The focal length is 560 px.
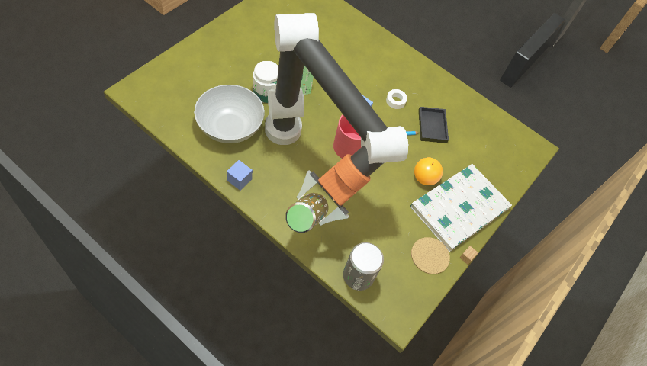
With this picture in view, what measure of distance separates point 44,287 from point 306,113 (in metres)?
1.280

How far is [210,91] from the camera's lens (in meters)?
1.459

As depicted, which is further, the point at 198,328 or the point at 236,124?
the point at 198,328

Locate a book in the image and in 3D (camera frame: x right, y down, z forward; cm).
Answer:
(460, 207), at (34.5, 6.1, 141.9)

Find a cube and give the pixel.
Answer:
(239, 174)

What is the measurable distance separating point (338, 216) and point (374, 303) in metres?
0.228

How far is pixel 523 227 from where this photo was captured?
8.175ft

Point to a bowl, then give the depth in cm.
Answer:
[229,113], 149.6 cm

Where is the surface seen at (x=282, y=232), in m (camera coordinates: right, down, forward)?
(-0.097, 0.118, 1.343)

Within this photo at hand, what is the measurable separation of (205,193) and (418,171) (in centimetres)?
121.1

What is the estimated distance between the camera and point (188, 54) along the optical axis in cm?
158.7

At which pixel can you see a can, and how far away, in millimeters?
(307, 212), 1173 millimeters

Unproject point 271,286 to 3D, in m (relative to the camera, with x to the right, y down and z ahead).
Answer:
(-0.205, 0.406, 2.209)

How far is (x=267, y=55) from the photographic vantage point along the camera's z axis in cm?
162.3

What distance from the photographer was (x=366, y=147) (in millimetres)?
1160

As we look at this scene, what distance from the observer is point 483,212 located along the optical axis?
141.9 cm

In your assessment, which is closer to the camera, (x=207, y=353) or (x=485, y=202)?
(x=207, y=353)

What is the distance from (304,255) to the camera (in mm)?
1320

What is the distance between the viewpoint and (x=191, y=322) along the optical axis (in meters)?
2.099

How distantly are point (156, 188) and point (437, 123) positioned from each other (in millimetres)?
1308

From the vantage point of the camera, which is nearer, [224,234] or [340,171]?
[340,171]
